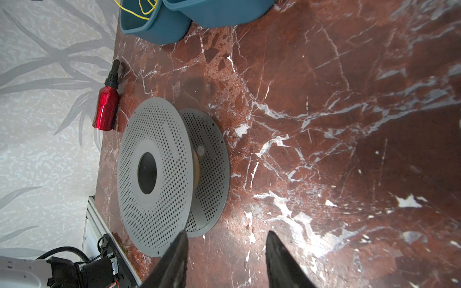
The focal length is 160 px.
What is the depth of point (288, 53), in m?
0.180
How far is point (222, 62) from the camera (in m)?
0.238
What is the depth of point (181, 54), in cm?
30.2
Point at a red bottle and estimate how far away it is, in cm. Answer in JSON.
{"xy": [106, 109], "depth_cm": 45.6}
